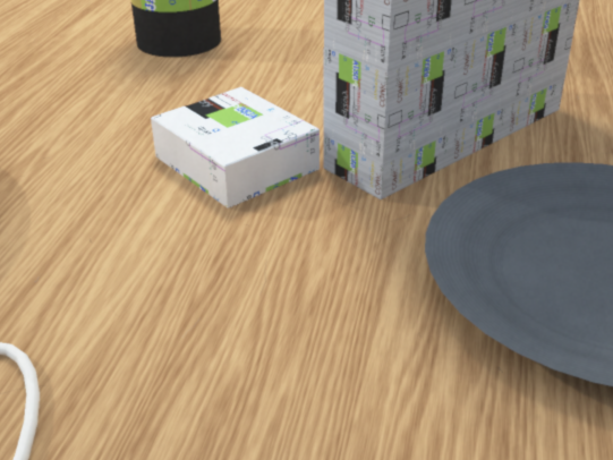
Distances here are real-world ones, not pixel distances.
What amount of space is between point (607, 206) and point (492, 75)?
11.4cm

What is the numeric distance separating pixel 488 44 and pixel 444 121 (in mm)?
55

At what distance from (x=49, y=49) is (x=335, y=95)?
339 mm

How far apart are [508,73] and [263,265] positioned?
0.720ft

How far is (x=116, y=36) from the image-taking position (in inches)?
29.04

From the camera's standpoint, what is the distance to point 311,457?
33.4 cm

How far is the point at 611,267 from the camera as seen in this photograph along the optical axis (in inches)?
17.09

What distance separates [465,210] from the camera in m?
0.464

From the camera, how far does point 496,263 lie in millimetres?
436

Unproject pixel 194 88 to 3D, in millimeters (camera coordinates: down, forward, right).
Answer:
(-112, 641, -89)

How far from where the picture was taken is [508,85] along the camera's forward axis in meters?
0.541

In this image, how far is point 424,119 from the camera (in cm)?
49.4

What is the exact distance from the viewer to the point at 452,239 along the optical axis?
44.0 centimetres

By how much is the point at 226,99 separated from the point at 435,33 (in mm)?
158

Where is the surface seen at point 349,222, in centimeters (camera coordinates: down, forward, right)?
(-0.4, 48.0, 2.6)

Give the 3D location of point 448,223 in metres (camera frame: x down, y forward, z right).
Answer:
(-0.003, 0.451, 0.079)

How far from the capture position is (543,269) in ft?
1.423

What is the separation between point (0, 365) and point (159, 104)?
288 mm
